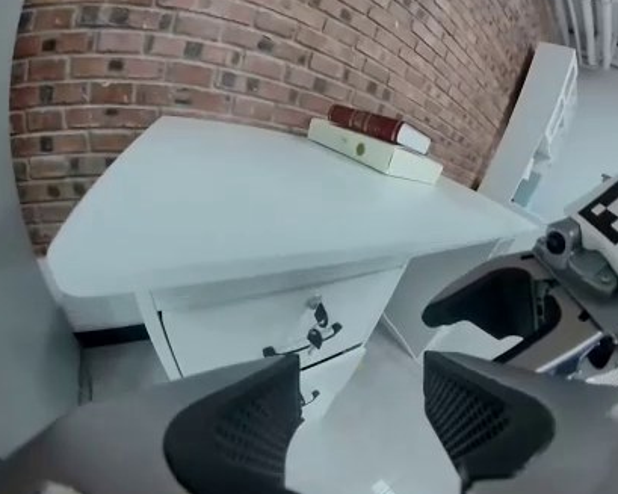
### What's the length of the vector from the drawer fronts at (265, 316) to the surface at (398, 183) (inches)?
13.3 inches

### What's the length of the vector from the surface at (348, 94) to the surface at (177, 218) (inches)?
27.8 inches

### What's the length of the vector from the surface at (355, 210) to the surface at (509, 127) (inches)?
63.7 inches

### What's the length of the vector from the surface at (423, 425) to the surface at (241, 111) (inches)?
46.4 inches

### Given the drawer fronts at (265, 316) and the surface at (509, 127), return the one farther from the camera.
the surface at (509, 127)

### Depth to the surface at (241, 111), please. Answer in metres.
0.568 metres

